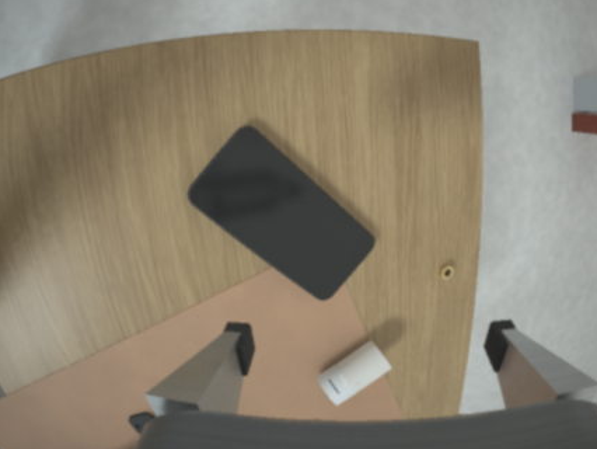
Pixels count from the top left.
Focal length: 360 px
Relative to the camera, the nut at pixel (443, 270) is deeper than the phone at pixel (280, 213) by 5.5 cm.
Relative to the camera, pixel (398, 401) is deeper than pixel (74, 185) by 13.3 cm.
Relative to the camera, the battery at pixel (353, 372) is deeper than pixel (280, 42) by 5.8 cm.
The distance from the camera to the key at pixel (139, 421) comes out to 28.3 cm.
